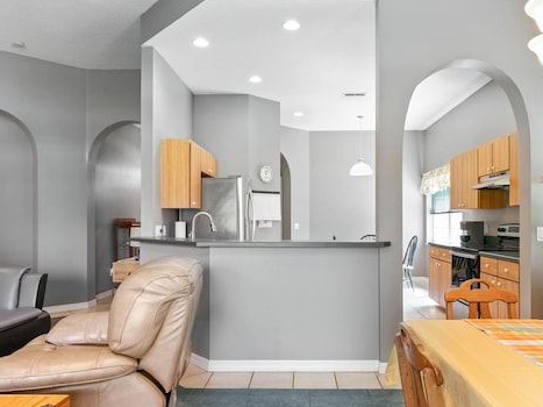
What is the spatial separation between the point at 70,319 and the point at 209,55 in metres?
3.09

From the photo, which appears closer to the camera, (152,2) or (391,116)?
(391,116)

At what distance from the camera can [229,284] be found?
10.5 feet

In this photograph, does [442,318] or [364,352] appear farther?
[442,318]

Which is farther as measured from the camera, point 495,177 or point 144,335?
point 495,177

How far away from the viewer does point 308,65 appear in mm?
4712

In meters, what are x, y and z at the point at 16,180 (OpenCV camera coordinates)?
(-3.44, -0.30, 5.59)

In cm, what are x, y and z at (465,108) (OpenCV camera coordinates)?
(296, -144, 597)

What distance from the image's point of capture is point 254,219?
5499 mm

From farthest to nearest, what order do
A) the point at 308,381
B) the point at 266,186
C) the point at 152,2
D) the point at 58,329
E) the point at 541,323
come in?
the point at 266,186
the point at 152,2
the point at 308,381
the point at 58,329
the point at 541,323

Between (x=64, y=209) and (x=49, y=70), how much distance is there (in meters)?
1.83

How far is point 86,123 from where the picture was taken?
18.6 feet

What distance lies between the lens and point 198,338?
333cm

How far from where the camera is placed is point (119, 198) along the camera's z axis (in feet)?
23.1

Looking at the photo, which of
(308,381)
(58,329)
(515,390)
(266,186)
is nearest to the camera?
(515,390)

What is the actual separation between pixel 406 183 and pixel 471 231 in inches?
106

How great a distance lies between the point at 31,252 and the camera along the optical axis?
217 inches

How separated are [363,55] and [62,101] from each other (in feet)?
13.1

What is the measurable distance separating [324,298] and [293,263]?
0.38 meters

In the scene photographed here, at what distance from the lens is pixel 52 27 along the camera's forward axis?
4.42 metres

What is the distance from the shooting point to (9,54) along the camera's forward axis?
514 cm

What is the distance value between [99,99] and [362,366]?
4.87m

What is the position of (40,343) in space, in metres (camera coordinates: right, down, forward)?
(-1.28, 0.78, 2.25)
